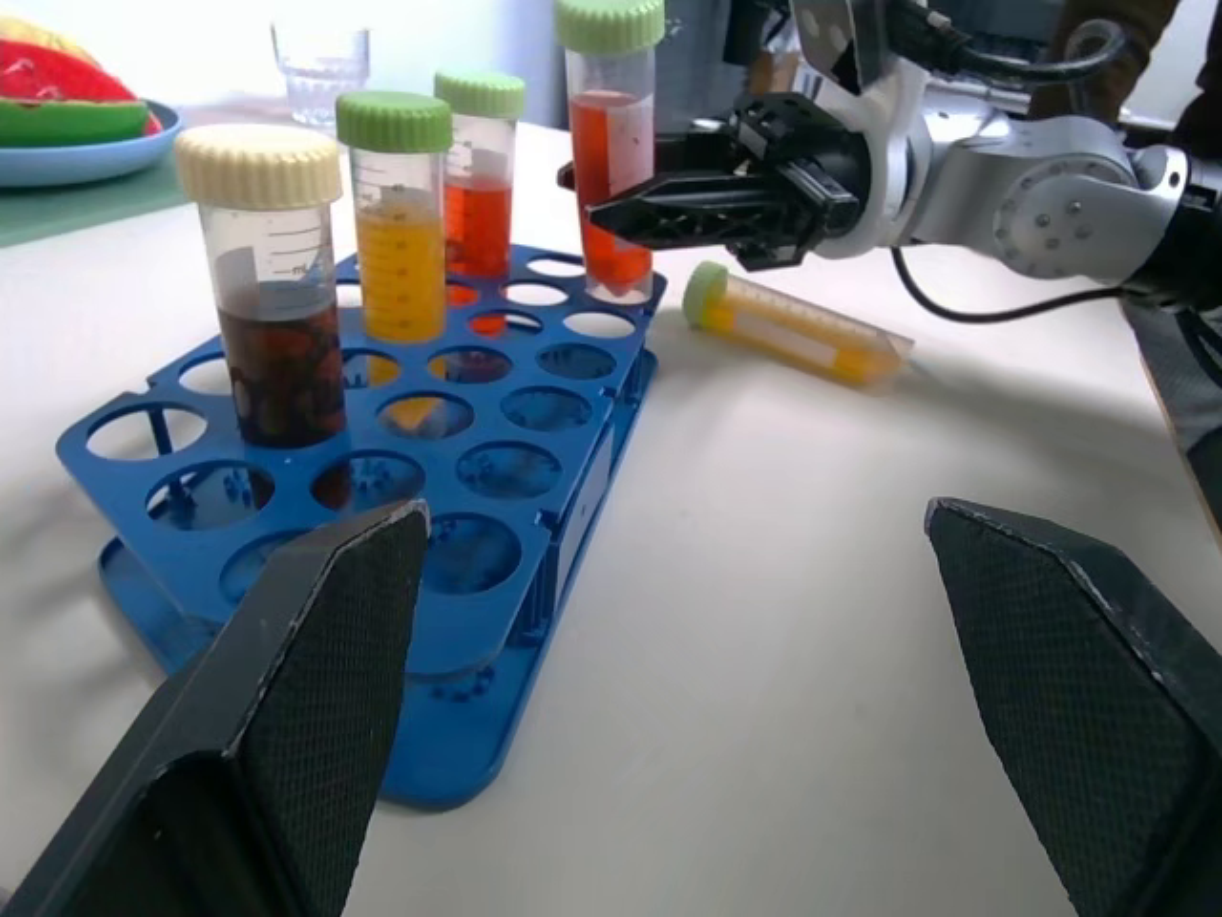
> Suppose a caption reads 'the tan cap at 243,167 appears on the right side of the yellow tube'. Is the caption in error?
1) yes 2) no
1
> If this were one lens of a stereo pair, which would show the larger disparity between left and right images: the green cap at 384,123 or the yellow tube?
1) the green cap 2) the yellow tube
1
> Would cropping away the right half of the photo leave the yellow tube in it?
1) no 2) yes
1
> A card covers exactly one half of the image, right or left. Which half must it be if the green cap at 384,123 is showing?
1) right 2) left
1
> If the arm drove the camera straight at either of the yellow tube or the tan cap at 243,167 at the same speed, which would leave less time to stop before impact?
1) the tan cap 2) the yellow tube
1
